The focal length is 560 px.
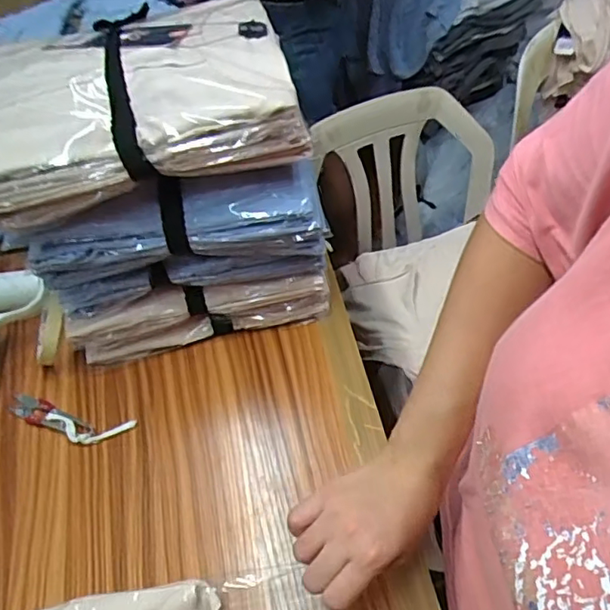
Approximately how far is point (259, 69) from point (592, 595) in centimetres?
40.5

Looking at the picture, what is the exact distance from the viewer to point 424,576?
17.27 inches

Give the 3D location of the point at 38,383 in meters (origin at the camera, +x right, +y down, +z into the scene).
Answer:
(-0.279, 0.084, 0.601)

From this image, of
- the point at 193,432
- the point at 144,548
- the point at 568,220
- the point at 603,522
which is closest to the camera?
the point at 603,522

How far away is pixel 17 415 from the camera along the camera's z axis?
0.569m

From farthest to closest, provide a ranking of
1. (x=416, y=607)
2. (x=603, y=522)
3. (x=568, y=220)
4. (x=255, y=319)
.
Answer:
(x=255, y=319)
(x=416, y=607)
(x=568, y=220)
(x=603, y=522)

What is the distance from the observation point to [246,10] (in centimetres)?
50.8

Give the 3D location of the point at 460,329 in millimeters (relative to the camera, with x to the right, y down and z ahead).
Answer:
(113, 18, 393)

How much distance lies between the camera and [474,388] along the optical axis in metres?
0.383

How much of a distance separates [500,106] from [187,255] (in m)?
1.482

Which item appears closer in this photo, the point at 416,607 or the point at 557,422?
the point at 557,422

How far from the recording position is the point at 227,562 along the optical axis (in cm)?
45.9

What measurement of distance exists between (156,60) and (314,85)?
828mm

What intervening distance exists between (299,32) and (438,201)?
29.40 inches

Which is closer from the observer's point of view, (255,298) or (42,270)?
(42,270)

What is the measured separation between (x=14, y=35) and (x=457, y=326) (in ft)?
2.191

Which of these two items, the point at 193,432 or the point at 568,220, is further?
the point at 193,432

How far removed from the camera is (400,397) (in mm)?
860

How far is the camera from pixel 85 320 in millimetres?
548

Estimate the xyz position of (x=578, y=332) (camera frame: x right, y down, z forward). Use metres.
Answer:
(0.111, 0.011, 0.217)

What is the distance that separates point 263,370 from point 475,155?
2.332ft

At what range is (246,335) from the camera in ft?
1.977

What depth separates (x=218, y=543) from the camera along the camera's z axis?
1.538ft
